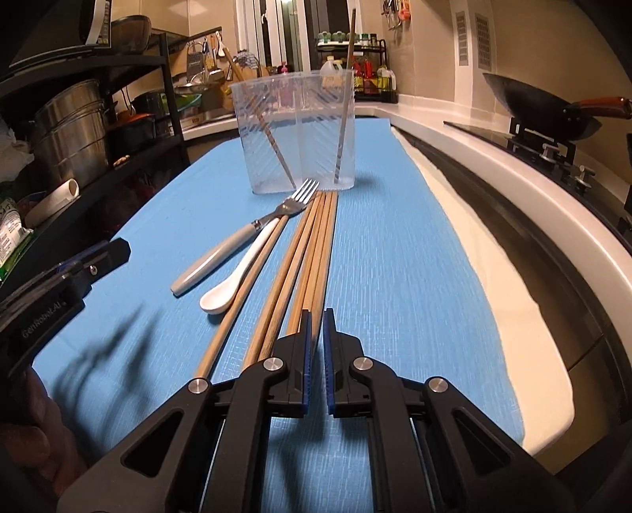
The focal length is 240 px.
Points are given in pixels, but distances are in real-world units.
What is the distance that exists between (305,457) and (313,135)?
301mm

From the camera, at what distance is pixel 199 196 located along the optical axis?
1.102 ft

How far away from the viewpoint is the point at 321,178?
0.983 ft

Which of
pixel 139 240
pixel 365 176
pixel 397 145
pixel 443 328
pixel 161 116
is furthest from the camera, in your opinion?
pixel 161 116

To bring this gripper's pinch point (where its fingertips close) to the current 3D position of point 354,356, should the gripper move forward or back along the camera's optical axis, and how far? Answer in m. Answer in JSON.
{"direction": "back", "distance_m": 0.042}

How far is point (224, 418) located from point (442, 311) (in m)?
0.143

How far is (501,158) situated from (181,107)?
4.750 ft

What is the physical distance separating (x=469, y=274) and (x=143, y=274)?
0.304m

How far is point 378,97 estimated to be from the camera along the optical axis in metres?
1.083

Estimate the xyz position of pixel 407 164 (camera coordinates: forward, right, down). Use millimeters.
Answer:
(369, 156, -159)

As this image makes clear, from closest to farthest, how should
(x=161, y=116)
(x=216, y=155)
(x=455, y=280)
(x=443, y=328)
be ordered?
(x=443, y=328)
(x=455, y=280)
(x=216, y=155)
(x=161, y=116)

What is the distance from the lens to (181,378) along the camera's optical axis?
120 millimetres

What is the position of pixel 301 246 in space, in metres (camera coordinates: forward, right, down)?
(0.209, -0.012, -0.011)

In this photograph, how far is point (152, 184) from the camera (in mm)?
875

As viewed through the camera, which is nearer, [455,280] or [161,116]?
[455,280]

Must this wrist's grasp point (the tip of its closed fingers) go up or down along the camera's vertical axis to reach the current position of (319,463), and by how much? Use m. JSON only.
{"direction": "down", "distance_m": 0.059}

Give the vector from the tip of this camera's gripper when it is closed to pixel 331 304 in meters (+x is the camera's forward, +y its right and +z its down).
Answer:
(0.032, 0.010, -0.006)

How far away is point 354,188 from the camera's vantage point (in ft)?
0.991

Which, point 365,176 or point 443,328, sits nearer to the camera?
point 443,328

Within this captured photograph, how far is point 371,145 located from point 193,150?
31.84 inches

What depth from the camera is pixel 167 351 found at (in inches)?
5.34

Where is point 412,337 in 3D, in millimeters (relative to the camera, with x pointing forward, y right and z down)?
(134, 59, 48)

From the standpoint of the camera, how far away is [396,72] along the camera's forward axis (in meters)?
0.929

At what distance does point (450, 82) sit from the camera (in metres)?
0.768

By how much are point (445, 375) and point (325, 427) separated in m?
0.072

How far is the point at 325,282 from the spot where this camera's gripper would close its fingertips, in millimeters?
51

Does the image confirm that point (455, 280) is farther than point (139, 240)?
No
